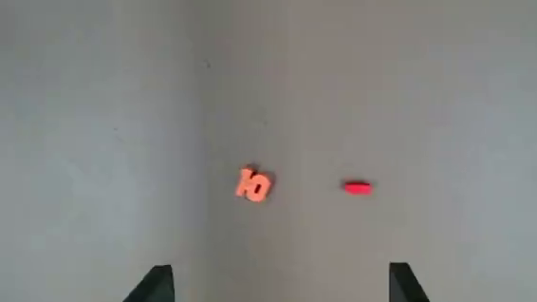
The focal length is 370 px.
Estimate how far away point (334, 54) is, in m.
0.438
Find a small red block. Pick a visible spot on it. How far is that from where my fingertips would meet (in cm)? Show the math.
Where the fingertips would meet: at (284, 266), depth ≈ 15.6 cm
Small red block: at (359, 188), depth ≈ 45.7 cm
Ahead = object depth − fingertip depth = 45.7 − 15.6 = 30.1 cm
Right of the fingertips ≈ 7.6 cm
Down from the fingertips ≈ 0.9 cm
Distance = √(ahead² + right² + down²) = √(30.1² + 7.6² + 0.9²) = 31.1 cm
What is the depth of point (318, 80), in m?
0.446
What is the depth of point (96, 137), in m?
0.480
